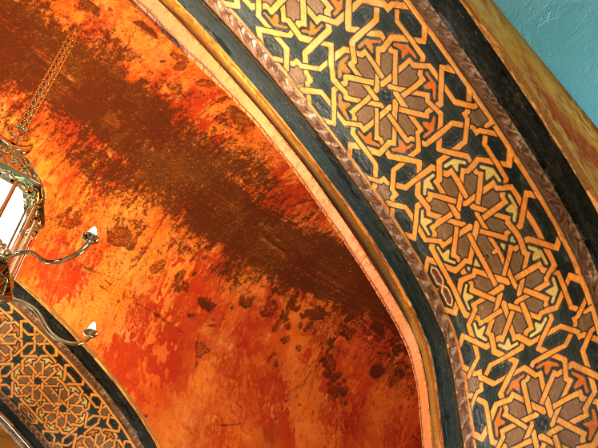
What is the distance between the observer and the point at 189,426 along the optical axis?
4.81m

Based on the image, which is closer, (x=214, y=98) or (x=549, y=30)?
(x=549, y=30)

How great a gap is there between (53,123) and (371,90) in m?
2.45

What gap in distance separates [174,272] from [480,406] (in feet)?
9.84

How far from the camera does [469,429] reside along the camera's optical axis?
286 cm

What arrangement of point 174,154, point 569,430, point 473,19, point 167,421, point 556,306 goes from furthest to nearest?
point 174,154 > point 167,421 > point 473,19 > point 556,306 > point 569,430

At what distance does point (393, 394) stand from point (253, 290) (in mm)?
1781

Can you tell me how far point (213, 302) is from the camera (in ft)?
17.9

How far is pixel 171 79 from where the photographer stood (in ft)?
15.7

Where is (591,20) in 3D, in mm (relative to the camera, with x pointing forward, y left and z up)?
(3484, -1503, 1073)

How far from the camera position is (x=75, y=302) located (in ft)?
15.8

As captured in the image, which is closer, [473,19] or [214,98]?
[473,19]

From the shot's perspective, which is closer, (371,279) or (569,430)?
(569,430)

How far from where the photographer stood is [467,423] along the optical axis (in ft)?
9.46

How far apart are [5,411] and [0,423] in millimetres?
163

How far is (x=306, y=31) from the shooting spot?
3378 mm

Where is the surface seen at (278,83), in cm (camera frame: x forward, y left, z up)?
(353, 10, 68)

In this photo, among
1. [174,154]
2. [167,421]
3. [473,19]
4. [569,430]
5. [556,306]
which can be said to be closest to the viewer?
[569,430]

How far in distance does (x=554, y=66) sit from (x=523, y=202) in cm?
103

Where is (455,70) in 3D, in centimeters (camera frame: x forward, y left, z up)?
(315, -70, 71)

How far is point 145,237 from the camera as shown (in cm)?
522

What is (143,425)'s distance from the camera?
4652 mm

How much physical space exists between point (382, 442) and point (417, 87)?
3864mm
